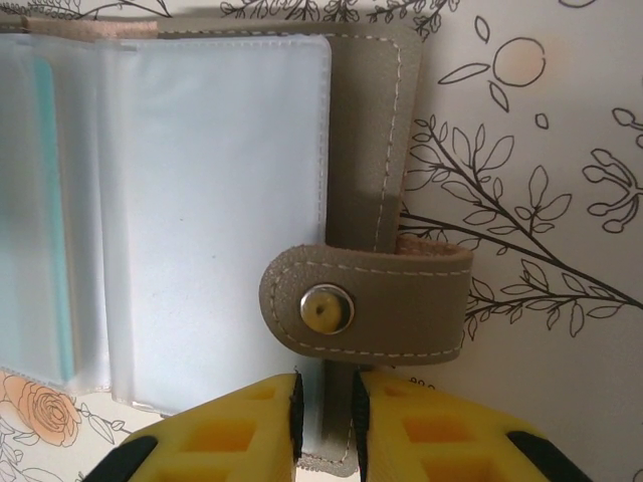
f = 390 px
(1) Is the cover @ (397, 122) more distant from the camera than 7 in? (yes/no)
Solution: no
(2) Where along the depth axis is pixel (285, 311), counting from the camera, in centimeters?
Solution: ~7.0 cm
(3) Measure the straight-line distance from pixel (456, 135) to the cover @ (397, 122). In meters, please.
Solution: ~0.013 m
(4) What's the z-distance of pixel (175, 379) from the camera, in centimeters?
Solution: ~10.4 cm
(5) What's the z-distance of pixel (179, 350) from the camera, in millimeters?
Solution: ~100 mm
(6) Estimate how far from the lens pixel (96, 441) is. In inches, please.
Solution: ~5.1 in
